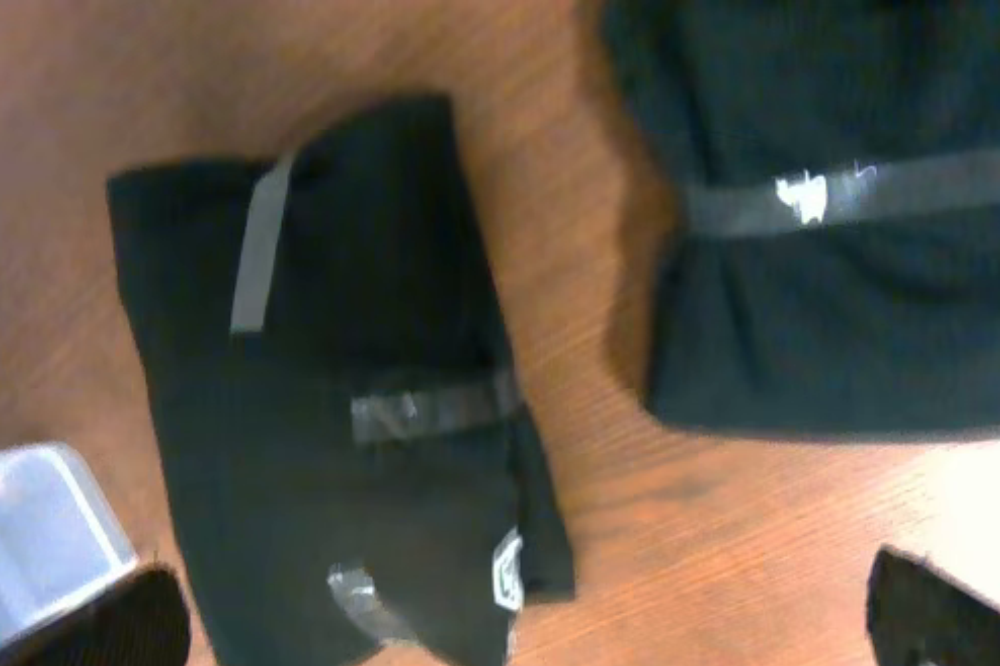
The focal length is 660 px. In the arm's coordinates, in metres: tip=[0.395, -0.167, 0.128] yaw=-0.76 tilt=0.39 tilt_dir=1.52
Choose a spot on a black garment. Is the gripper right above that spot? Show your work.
Black garment: at (879, 326)
Where the gripper would land: (604, 411)
Offset right in the image ~ 0.074 m
Offset up in the image ~ 0.033 m
Image right, in the arm's axes = (cos(yaw), sin(yaw)) = (cos(-0.76), sin(-0.76)) = (0.725, -0.689)
Image up, in the arm's axes = (-sin(yaw), cos(yaw)) = (0.689, 0.725)
Move = offset right * image right + offset up * image up = 0.074 * (0.725, -0.689) + 0.033 * (0.689, 0.725) = (0.076, -0.027) m
Target = tip + move = (0.395, -0.167) + (0.076, -0.027) = (0.471, -0.194) m
Length of the move = sqrt(0.076**2 + (-0.027)**2) = 0.081 m
Lined up (within 0.02 m)? 0.081 >= 0.02, so no
